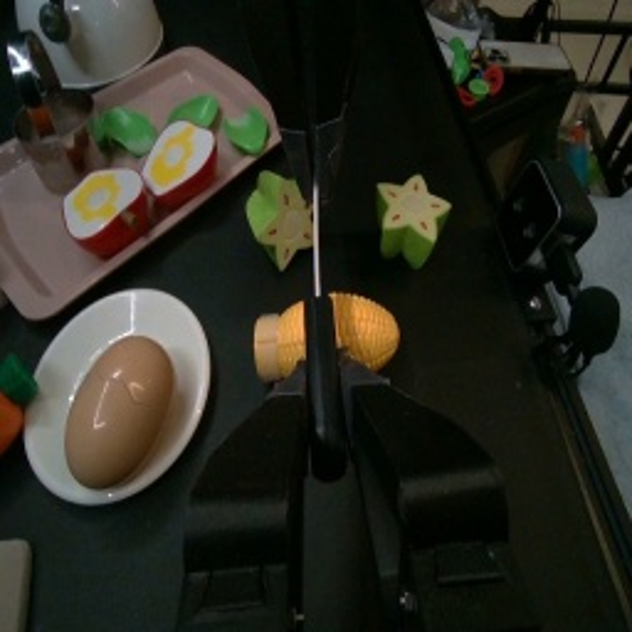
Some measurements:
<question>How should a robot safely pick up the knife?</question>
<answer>It should grip the knife firmly by its black handle and keep clear of the blade.</answer>
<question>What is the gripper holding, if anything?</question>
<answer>The gripper is holding a knife by its black handle.</answer>
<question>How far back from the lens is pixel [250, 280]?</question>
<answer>From the viewpoint of this photo, pixel [250, 280] is 260mm away.</answer>
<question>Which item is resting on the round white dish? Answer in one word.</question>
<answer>Egg</answer>
